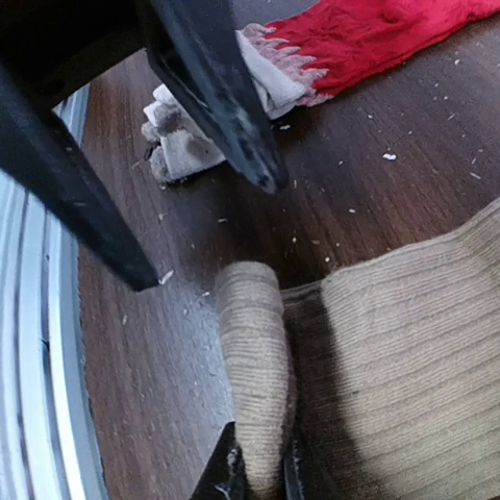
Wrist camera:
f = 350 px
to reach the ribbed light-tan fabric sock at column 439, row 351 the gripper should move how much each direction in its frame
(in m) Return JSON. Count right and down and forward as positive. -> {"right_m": 0.052, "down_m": -0.021, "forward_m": 0.010}
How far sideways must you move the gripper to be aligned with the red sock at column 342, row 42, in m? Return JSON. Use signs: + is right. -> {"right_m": 0.040}
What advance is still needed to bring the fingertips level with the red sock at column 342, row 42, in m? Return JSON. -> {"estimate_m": 0.122}
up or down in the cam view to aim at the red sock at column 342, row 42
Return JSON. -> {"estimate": "up"}
